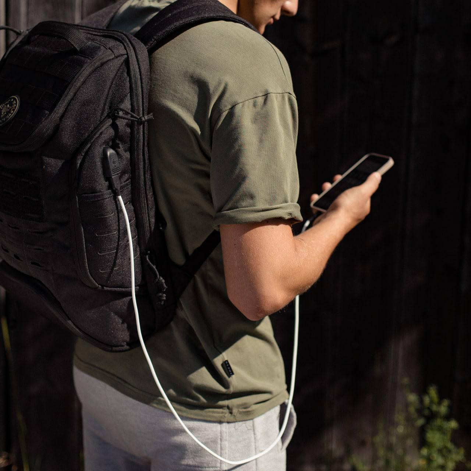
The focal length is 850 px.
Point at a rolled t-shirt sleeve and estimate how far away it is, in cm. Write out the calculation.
Position in the image: (255, 161)
Edge pixels: (247, 222), (266, 94)
Apparent size = √((266 - 247)² + (222 - 94)²) = 129 px
Real size ≈ 16.1 cm
Distance from the camera = focal length · real size / apparent size = 850 · 16.1 / 129 = 106.1 cm
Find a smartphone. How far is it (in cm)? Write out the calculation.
Position in the image: (353, 178)
Edge pixels: (311, 206), (388, 156)
Apparent size = √((388 - 311)² + (206 - 156)²) = 92 px
Real size ≈ 15.3 cm
Distance from the camera = focal length · real size / apparent size = 850 · 15.3 / 92 = 141.4 cm
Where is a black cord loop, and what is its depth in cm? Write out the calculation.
Position in the image: (131, 116)
Edge pixels: (112, 112), (153, 119)
Apparent size = √((153 - 112)² + (119 - 112)²) = 42 px
Real size ≈ 5.2 cm
Distance from the camera = focal length · real size / apparent size = 850 · 5.2 / 42 = 105.2 cm
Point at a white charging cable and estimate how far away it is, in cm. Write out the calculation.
Position in the image: (157, 379)
Edge pixels: (117, 195), (278, 442)
Apparent size = √((278 - 117)² + (442 - 195)²) = 295 px
Real size ≈ 43.4 cm
Distance from the camera = focal length · real size / apparent size = 850 · 43.4 / 295 = 125.1 cm
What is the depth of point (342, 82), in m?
1.84
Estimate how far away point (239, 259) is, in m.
1.07
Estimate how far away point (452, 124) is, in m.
1.91
